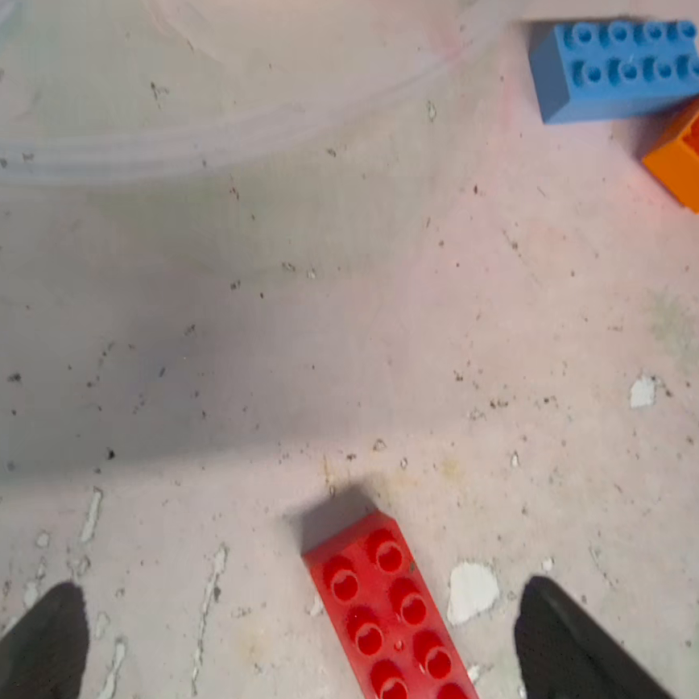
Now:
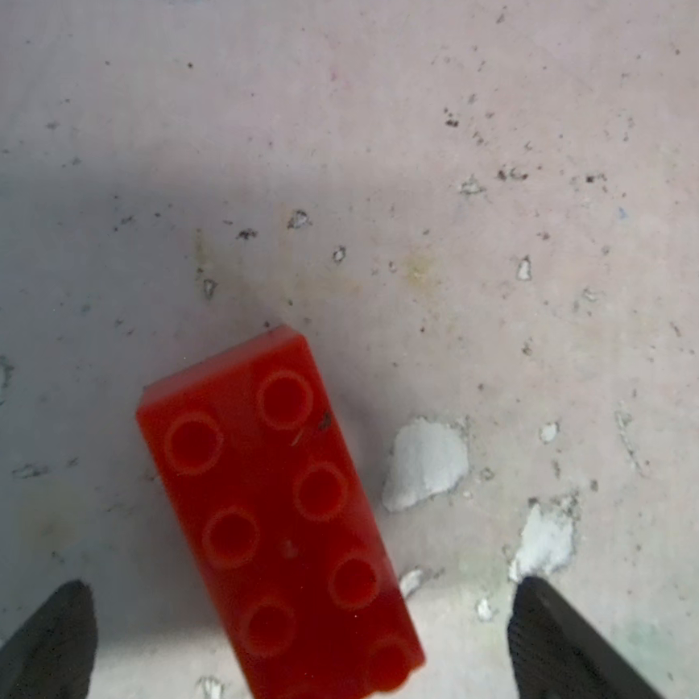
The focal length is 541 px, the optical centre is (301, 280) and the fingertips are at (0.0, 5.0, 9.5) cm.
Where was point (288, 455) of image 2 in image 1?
[393, 588]
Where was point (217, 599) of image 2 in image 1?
[363, 682]
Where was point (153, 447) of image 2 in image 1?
[319, 587]
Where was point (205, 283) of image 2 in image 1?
[330, 488]
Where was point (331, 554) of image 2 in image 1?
[424, 649]
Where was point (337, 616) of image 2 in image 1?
[432, 688]
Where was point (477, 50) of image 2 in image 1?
[467, 336]
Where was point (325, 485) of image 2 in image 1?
[416, 606]
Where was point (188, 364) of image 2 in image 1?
[327, 537]
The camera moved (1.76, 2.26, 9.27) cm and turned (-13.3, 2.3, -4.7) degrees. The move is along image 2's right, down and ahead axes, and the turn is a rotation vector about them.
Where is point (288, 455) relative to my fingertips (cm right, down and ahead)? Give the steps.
Match in image 1: (393, 588)
Lens distortion: small
With the camera's turn undone = (393, 588) rotated by (13.3, -2.3, 4.7) degrees = (345, 443)
Disparity in x = 345 - 288 = 57 px
Pixels from centre = 345 - 301 = 44 px
Depth = (focal length * move right - pixels from centre * move ahead) / disparity = (541 * 1.76 - 44 * 9.27) / 57 = (952.16 - 407.88) / 57 = 544.28 / 57 = 9.5 cm
Right of the camera: about -0.2 cm
Down from the camera: about 2.9 cm
Offset = (right, down, depth) - fingertips = (-0.2, 2.9, 9.5) - (0.0, 5.0, 9.5) = (-0.2, -2.1, 0.0) cm
Between the fingers? no
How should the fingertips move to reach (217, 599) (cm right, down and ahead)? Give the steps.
Match in image 1: (363, 682)
Lens distortion: small
With the camera's turn undone = (363, 682) rotated by (13.3, -2.3, 4.7) degrees = (310, 515)
Disparity in x = 310 - 217 = 93 px
Pixels from centre = 310 - 301 = 9 px
Depth = (focal length * move right - pixels from centre * move ahead) / disparity = (541 * 1.76 - 9 * 9.27) / 93 = (952.16 - 83.43) / 93 = 868.73 / 93 = 9.3 cm
Right of the camera: about -1.4 cm
Down from the camera: about 5.1 cm
Offset = (right, down, depth) - fingertips = (-1.4, 5.1, 9.3) - (0.0, 5.0, 9.5) = (-1.4, 0.1, -0.2) cm
Between the fingers? yes
